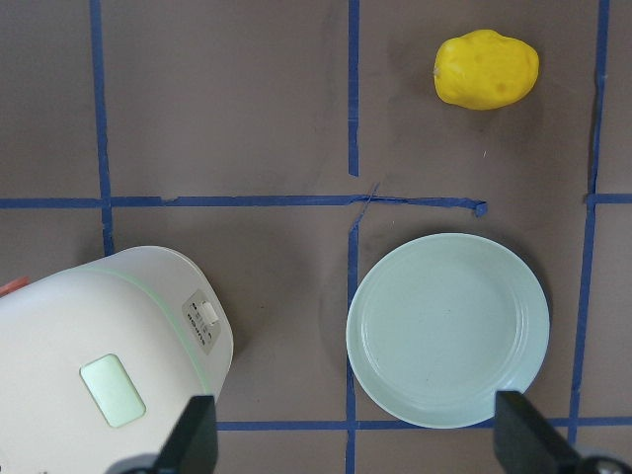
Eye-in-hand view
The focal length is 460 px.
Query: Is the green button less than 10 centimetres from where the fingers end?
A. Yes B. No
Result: B. No
